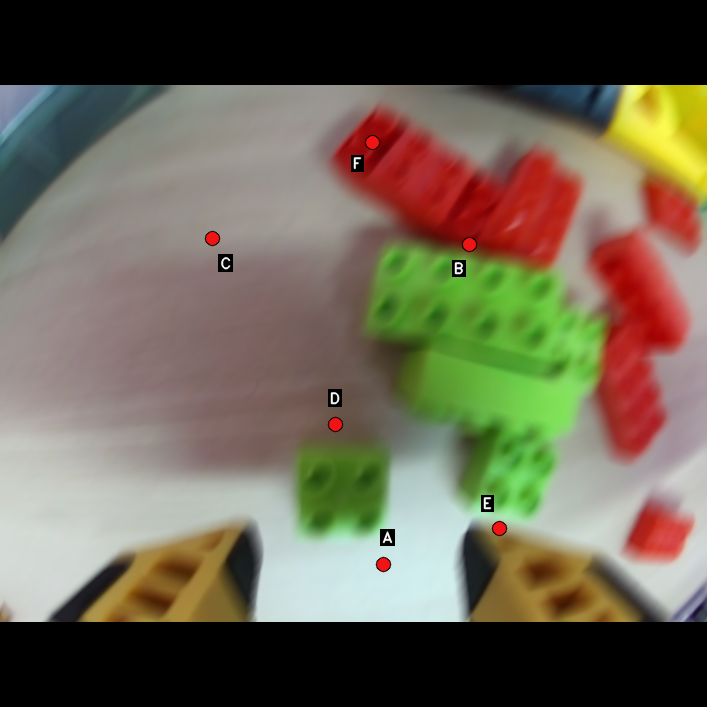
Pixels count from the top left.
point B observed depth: 12.7 cm
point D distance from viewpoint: 13.9 cm
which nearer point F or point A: point F
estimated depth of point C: 13.3 cm
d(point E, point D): 7.4 cm
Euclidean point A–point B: 13.4 cm
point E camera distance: 8.4 cm
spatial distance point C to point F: 7.2 cm
